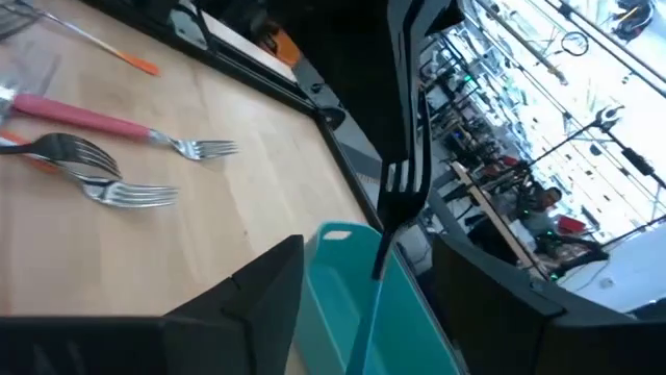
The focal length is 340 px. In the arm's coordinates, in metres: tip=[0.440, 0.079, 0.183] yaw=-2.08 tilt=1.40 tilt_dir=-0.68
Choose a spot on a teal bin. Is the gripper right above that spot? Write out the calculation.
Teal bin: pixel (410, 350)
Where the gripper would land: below the picture
Offset right in the picture ≈ 0.256 m
Offset up in the picture ≈ 0.130 m
Picture right, in the arm's axes = (cos(yaw), sin(yaw)) = (cos(-2.08), sin(-2.08)) = (-0.487, -0.873)
Picture up, in the arm's axes = (-sin(yaw), cos(yaw)) = (0.873, -0.487)
Move = offset right × picture right + offset up × picture up = 0.256 × (-0.487, -0.873) + 0.130 × (0.873, -0.487) = (-0.011, -0.287) m
Goal = tip + move = (0.440, 0.079) + (-0.011, -0.287) = (0.429, -0.208) m
Length of the move = √((-0.011)² + (-0.287)²) = 0.287 m
Lined up (within 0.02 m)? 0.287 ≥ 0.02, so no
